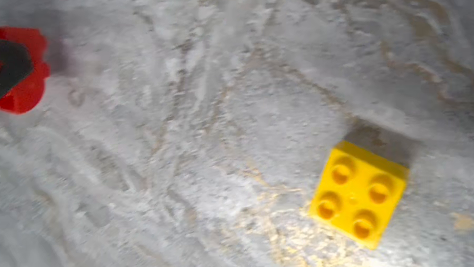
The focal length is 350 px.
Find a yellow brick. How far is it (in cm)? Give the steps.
Location: (361, 186)
Opposite edges: (321, 178), (394, 210)
Apparent size = sqrt((394 - 321)**2 + (210 - 178)**2) = 80 px
True size ~ 3.1 cm
Depth = focal length * true size / apparent size = 350 * 3.1 / 80 = 13.6 cm
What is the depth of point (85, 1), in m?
0.220
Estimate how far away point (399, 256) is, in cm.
16.3
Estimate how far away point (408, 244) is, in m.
0.161
